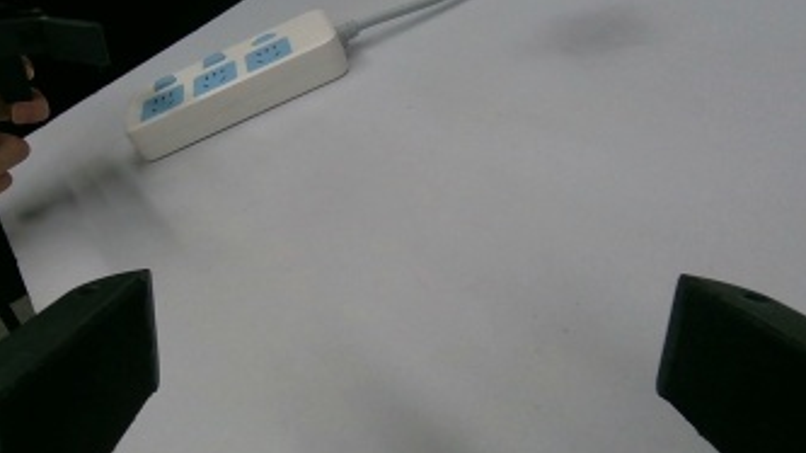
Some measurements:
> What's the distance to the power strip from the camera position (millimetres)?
355 millimeters
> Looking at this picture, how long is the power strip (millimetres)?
158 millimeters
